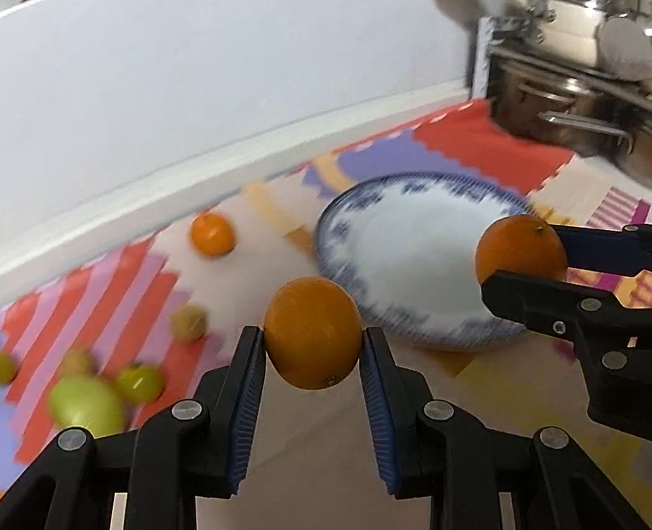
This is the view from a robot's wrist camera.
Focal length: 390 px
(1) Distance of the large green apple at [87, 404] from the lens, in mm? Format: JSON
Solution: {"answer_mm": 178}
(2) Let me know the depth of the smooth orange at [313, 333]. (in mm) Format: JSON
Solution: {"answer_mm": 108}
(3) Depth estimate for the blue-patterned plate at [417, 264], please. (in mm) Format: JSON
Solution: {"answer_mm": 314}
(4) Of the two, the pots at [601, 106] and the small orange at [211, 234], which is closest to the camera? Format: JSON
Solution: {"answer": "small orange"}
(5) Which of these is closer to the viewer: point [512, 20] or point [551, 25]? Format: JSON
Solution: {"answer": "point [551, 25]"}
(6) From the camera, how far is point [303, 238], in mm? Format: JSON
Solution: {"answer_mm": 346}
(7) Point [249, 356] or point [163, 82], farther from camera? Format: JSON
Solution: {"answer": "point [163, 82]"}
(8) Next, the distance between the blue-patterned plate at [417, 264] and point [231, 242]. (in mm) Format: JSON
Solution: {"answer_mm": 157}
